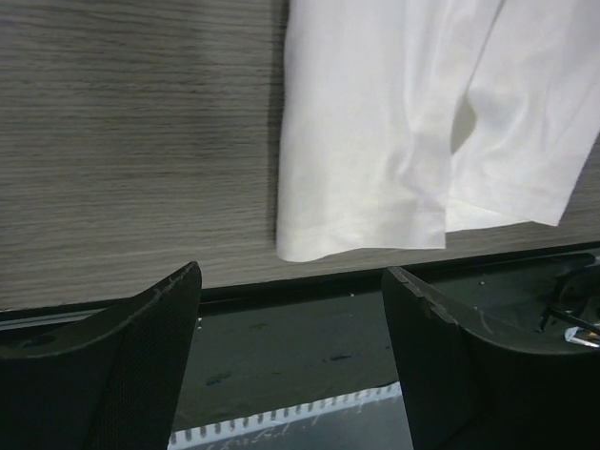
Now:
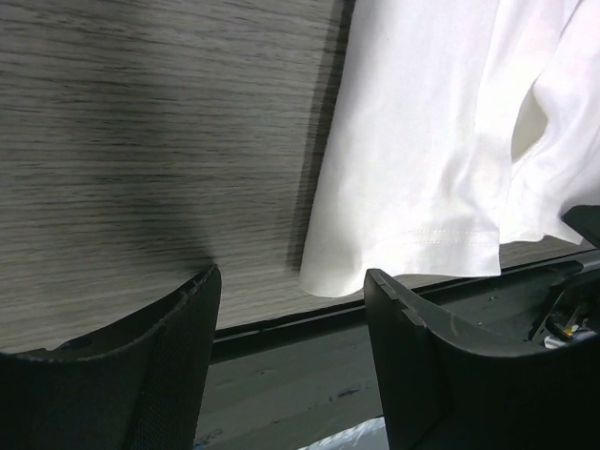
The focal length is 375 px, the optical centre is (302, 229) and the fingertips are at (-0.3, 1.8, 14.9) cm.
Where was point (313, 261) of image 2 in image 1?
[282, 234]
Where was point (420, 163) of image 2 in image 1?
[360, 158]
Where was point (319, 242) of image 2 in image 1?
[285, 219]
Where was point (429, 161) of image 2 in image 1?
[368, 157]
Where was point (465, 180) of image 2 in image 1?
[407, 171]
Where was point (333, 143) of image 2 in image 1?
[284, 141]
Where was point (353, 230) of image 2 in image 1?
[311, 210]
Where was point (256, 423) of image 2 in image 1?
[259, 372]
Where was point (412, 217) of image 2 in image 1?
[362, 201]
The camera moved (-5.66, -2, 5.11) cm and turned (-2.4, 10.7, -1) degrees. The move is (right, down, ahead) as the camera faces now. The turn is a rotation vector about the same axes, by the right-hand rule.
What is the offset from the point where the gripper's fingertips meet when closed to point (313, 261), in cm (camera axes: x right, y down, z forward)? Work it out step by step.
Same point in image 1: (282, 234)
Lens distortion: small
Without the rotation = (282, 234) rotated by (2.4, -10.7, 1) degrees = (210, 217)
Shift in x = 210 - 313 = -103 px
Pixels from centre = 210 - 302 = -92 px
Depth = (focal length * move right - pixels from centre * move ahead) / shift = (375 * (-5.66) - (-92) * 5.11) / (-103) = (-2122.5 - (-470.12)) / (-103) = -1652.38 / (-103) = 16.0 cm
Right of the camera = (x - centre x) * depth / focal length = (313 - 302) * 16.0 / 375 = 0.5 cm
Down from the camera = (y - centre y) * depth / focal length = (261 - 229) * 16.0 / 375 = 1.4 cm
From the fingertips = (right, down, depth) - fingertips = (0.5, 1.4, 16.0) - (-0.3, 1.8, 14.9) = (0.8, -0.4, 1.1) cm
Between the fingers? maybe
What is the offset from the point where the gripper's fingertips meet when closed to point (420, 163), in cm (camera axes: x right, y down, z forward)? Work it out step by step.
Same point in image 1: (360, 158)
Lens distortion: small
Without the rotation = (360, 158) rotated by (2.4, -10.7, 1) degrees = (291, 143)
Shift in x = 291 - 420 = -129 px
Pixels from centre = 291 - 302 = -11 px
Depth = (focal length * move right - pixels from centre * move ahead) / shift = (375 * (-5.66) - (-11) * 5.11) / (-129) = (-2122.5 - (-56.21)) / (-129) = -2066.29 / (-129) = 16.0 cm
Right of the camera = (x - centre x) * depth / focal length = (420 - 302) * 16.0 / 375 = 5.0 cm
Down from the camera = (y - centre y) * depth / focal length = (163 - 229) * 16.0 / 375 = -2.8 cm
From the fingertips = (right, down, depth) - fingertips = (5.0, -2.8, 16.0) - (-0.3, 1.8, 14.9) = (5.3, -4.6, 1.1) cm
Between the fingers? no
